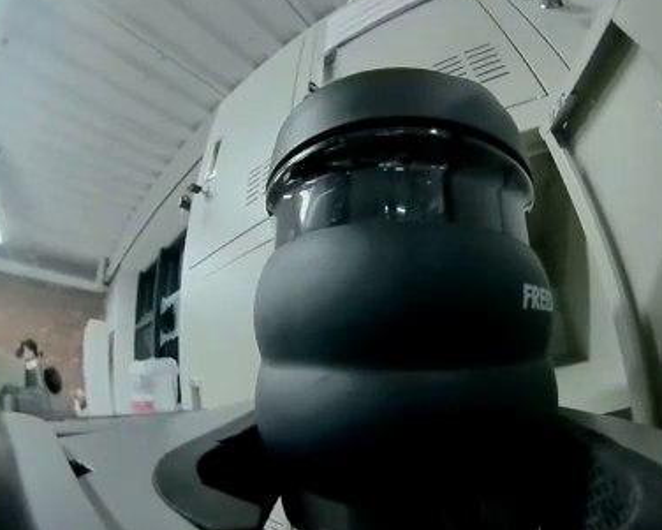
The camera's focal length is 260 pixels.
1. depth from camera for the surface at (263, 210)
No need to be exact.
14 inches.
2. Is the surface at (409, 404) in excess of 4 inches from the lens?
No.
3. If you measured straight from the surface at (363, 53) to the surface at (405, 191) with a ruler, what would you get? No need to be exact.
15 inches.
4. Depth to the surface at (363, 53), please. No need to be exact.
13 inches.
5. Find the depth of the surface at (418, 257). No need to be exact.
3 inches.
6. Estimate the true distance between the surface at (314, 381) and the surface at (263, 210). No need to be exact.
12 inches.
